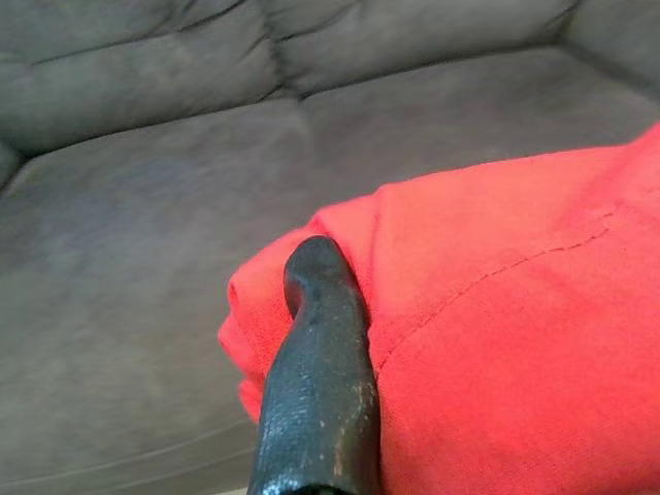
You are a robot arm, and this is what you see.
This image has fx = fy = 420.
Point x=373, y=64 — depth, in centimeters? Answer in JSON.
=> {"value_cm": 67.5}
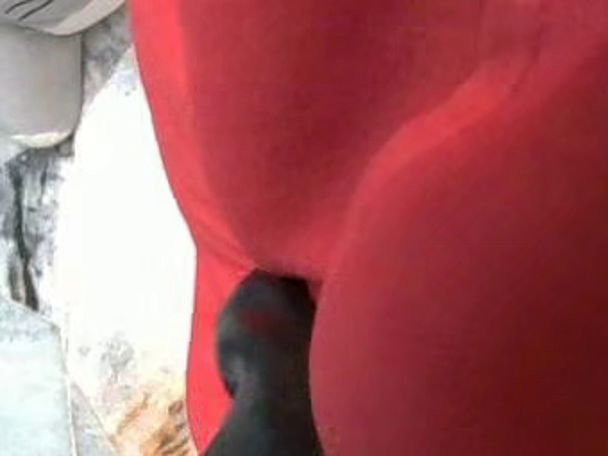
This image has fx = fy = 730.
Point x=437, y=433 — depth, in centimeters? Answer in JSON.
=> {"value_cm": 6.6}
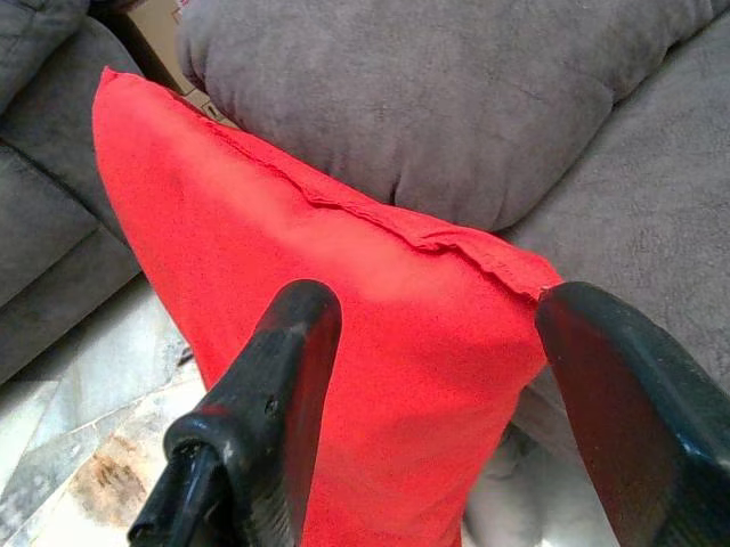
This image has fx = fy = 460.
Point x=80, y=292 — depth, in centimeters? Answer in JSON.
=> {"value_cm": 85.7}
